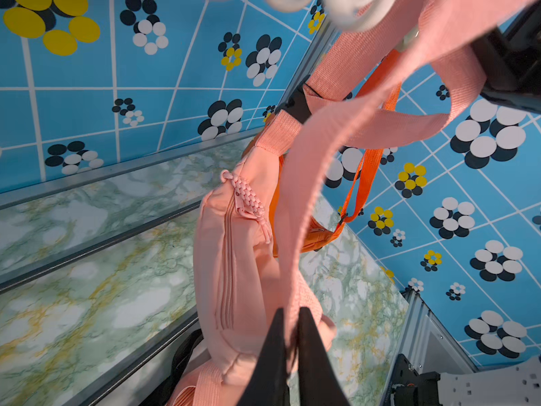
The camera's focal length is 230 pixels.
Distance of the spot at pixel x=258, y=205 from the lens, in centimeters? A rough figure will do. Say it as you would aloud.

twenty-three centimetres

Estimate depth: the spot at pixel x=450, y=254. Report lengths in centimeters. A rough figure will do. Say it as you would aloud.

sixty-two centimetres

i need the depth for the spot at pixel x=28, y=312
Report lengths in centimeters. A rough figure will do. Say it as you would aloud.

thirty-five centimetres

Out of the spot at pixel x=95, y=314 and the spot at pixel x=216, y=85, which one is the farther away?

the spot at pixel x=216, y=85

